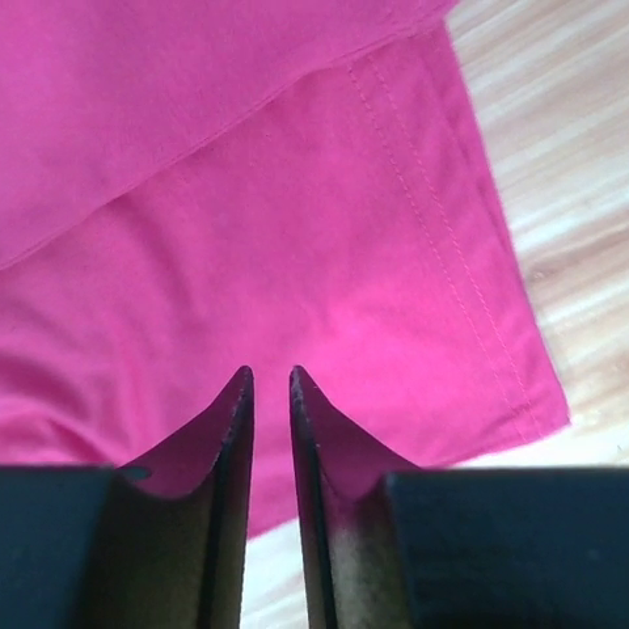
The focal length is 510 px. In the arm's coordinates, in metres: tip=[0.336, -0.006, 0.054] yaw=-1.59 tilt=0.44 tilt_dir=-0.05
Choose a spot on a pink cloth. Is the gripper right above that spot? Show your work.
Pink cloth: pixel (279, 167)
Where the gripper would land: (271, 326)
Gap right in the picture ≈ 0.003 m
Gap up in the picture ≈ 0.056 m
Picture right, in the arm's axes = (cos(yaw), sin(yaw)) = (cos(-1.59), sin(-1.59)) = (-0.019, -1.000)
Picture up, in the arm's axes = (-sin(yaw), cos(yaw)) = (1.000, -0.019)
Move = gap right × picture right + gap up × picture up = 0.003 × (-0.019, -1.000) + 0.056 × (1.000, -0.019) = (0.056, -0.004) m
Target = tip + move = (0.336, -0.006) + (0.056, -0.004) = (0.392, -0.010) m
Distance to move = √(0.056² + (-0.004)²) = 0.056 m
Lined up (within 0.02 m)? 0.056 ≥ 0.02, so no
